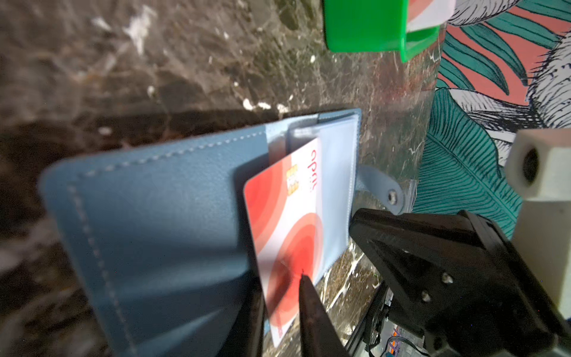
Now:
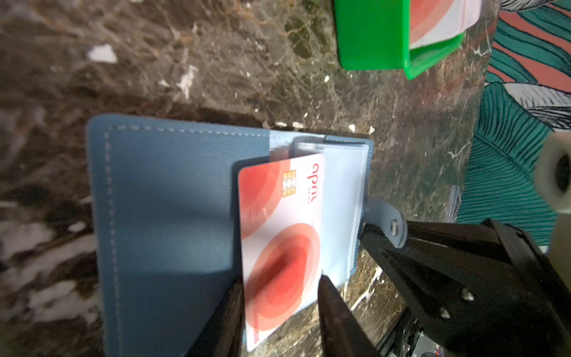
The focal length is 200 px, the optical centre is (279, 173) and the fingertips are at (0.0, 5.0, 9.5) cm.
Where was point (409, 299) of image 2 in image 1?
[394, 286]
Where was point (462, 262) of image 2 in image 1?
[443, 249]
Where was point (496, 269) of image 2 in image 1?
[471, 254]
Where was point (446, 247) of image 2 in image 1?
[428, 236]
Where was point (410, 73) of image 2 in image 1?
[404, 56]
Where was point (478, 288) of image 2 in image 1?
[457, 272]
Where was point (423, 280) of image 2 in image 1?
[405, 268]
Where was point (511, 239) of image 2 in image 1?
[482, 227]
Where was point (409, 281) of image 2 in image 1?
[393, 269]
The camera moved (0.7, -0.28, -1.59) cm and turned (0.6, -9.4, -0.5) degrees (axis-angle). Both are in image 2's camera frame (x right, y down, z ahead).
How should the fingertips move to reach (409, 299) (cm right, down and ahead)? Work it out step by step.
In image 1: (394, 286)
Lens distortion: small
With the camera's turn undone = (394, 286) rotated by (-0.6, 9.4, 0.5) degrees = (442, 304)
Shift in x = 442 − 409 = 33 px
Pixels from centre = 442 − 279 = 163 px
Depth = (focal length × move right − pixels from centre × move ahead) ÷ shift = (200 × 0.7 − 163 × (-1.59)) ÷ 33 = (140 − (-259.17)) ÷ 33 = 399.17 ÷ 33 = 12.1 cm
Right of the camera ≈ 7.9 cm
Down from the camera ≈ 7.2 cm
Offset = (right, down, depth) − fingertips = (7.9, 7.2, 12.1) − (0.0, 5.0, 9.5) = (7.9, 2.2, 2.6) cm
Between the fingers? no
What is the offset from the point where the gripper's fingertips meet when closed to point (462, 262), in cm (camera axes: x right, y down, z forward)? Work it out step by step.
In image 1: (443, 249)
Lens distortion: small
With the camera's turn undone = (443, 249) rotated by (-0.6, 9.4, 0.5) degrees = (507, 267)
Shift in x = 507 − 462 = 45 px
Pixels from centre = 507 − 279 = 228 px
Depth = (focal length × move right − pixels from centre × move ahead) ÷ shift = (200 × 0.7 − 228 × (-1.59)) ÷ 45 = (140 − (-362.52)) ÷ 45 = 502.52 ÷ 45 = 11.2 cm
Right of the camera ≈ 10.2 cm
Down from the camera ≈ 4.7 cm
Offset = (right, down, depth) − fingertips = (10.2, 4.7, 11.2) − (0.0, 5.0, 9.5) = (10.2, -0.3, 1.7) cm
Between the fingers? no
